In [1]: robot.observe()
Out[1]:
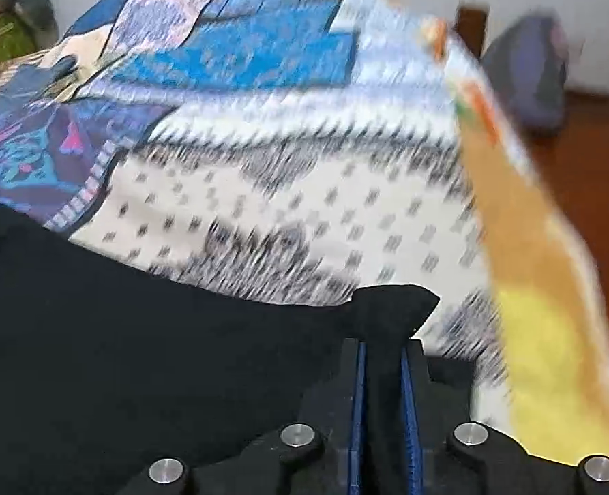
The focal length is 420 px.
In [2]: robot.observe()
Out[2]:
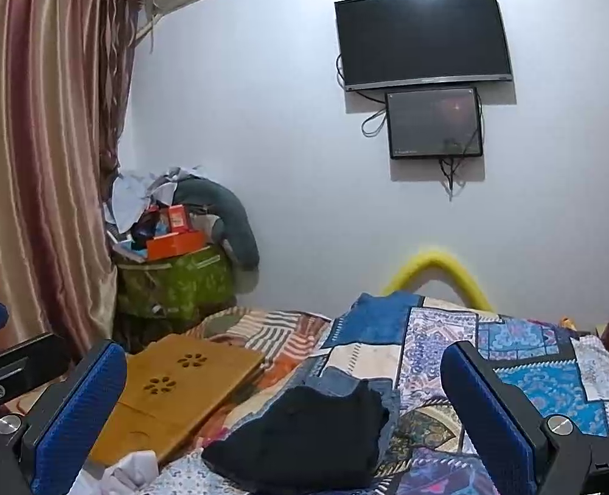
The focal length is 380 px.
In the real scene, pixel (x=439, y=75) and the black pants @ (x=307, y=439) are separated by 138.7 centimetres, point to point.
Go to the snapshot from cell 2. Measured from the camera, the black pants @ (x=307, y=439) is 49.4 centimetres away.
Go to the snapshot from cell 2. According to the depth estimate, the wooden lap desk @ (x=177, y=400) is 74.1 centimetres from the camera.
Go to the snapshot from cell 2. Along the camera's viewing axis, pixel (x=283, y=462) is 45.1 centimetres out.
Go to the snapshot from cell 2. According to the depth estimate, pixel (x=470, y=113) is 132.7 centimetres from the camera.
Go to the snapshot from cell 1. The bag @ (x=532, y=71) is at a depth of 113.6 centimetres.
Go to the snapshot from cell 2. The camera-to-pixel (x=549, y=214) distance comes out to 133.9 centimetres.
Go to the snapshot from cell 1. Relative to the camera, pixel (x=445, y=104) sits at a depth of 32.6 centimetres.
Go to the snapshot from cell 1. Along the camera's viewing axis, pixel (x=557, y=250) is 23.6 centimetres out.
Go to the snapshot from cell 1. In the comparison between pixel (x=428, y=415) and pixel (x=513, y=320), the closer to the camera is pixel (x=428, y=415).
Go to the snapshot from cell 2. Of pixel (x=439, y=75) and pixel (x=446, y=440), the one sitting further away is pixel (x=439, y=75).
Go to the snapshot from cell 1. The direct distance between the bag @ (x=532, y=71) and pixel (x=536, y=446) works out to 135.0 centimetres.
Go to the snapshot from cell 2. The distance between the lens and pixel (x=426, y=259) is 156.6 centimetres.
